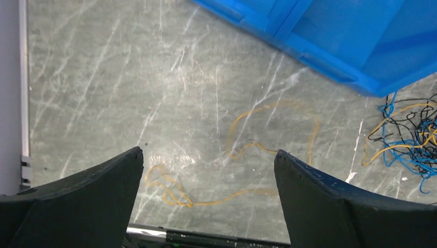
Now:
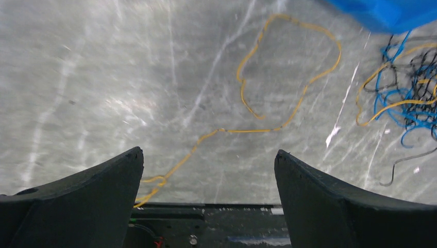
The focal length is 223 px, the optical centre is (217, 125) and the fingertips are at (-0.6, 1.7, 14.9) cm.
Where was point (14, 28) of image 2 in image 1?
[121, 96]
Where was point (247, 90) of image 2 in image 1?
[271, 138]
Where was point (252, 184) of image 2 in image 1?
[279, 221]
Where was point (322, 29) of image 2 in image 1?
[328, 94]
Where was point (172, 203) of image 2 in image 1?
[210, 234]
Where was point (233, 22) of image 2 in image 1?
[260, 91]
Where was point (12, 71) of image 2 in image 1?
[115, 122]
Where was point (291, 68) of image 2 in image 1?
[306, 122]
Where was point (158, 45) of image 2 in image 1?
[208, 106]
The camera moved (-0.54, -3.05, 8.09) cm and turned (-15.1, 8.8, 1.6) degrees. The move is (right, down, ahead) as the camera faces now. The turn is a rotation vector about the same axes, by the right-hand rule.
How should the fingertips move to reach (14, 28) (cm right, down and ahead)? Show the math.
Same point in image 1: (121, 96)
Lens distortion: small
With the camera's turn undone = (121, 96) rotated by (15.1, -8.8, -1.6) degrees = (66, 31)
Shift in x = 66 − 14 = 52 px
Pixels from centre = 66 − 217 = -151 px
Depth = (focal length × move right − pixels from centre × move ahead) / shift = (223 × (-0.54) − (-151) × 8.09) / 52 = (-120.42 − (-1221.59)) / 52 = 1101.17 / 52 = 21.2 cm
Right of the camera ≈ -19.5 cm
Down from the camera ≈ -9.3 cm
From the fingertips = (right, down, depth) − fingertips = (-19.5, -9.3, 21.2) − (-0.6, 1.7, 14.9) = (-18.9, -11.0, 6.3) cm
Between the fingers? no
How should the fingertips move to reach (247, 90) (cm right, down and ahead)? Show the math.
Same point in image 1: (271, 138)
Lens distortion: small
With the camera's turn undone = (271, 138) rotated by (15.1, -8.8, -1.6) degrees = (236, 78)
Shift in y = 78 − 90 = -12 px
Pixels from centre = 78 − 125 = -47 px
Depth = (focal length × move down − pixels from centre × move ahead) / shift = (223 × (-3.05) − (-47) × 8.09) / (-12) = (-680.15 − (-380.23)) / (-12) = -299.92 / (-12) = 25.0 cm
Right of the camera = (x − centre x) × depth / focal length = (247 − 217) × 25.0 / 223 = 3.4 cm
Down from the camera = (y − centre y) × depth / focal length = (90 − 125) × 25.0 / 223 = -3.9 cm
From the fingertips = (right, down, depth) − fingertips = (3.4, -3.9, 25.0) − (-0.6, 1.7, 14.9) = (4.0, -5.6, 10.1) cm
Between the fingers? no
